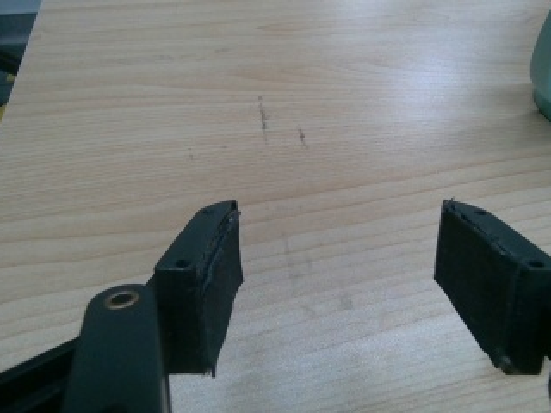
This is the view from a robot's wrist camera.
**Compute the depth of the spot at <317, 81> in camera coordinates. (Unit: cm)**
24.4 cm.

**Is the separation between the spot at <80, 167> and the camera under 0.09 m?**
No.

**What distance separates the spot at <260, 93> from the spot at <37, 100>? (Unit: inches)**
5.3 in.

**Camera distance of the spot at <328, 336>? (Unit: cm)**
15.1 cm.

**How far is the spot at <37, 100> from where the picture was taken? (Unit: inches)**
9.2 in.

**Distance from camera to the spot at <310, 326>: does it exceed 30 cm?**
No.

